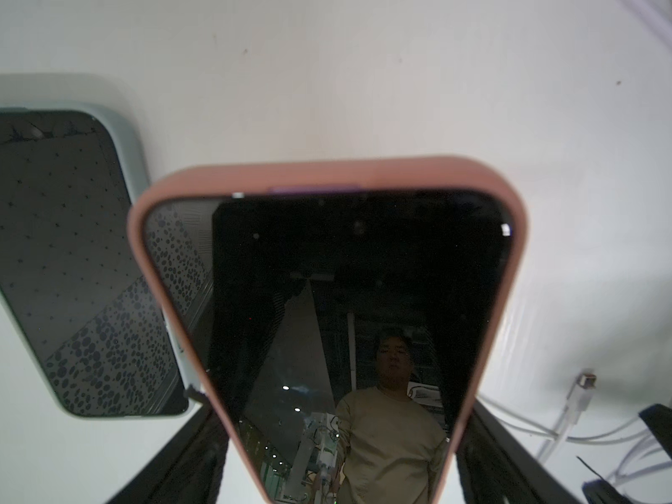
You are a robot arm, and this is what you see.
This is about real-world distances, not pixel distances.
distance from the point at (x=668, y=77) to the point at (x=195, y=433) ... 18.1 cm
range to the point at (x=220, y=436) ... 8.5 cm
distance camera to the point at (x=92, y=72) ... 9.8 cm
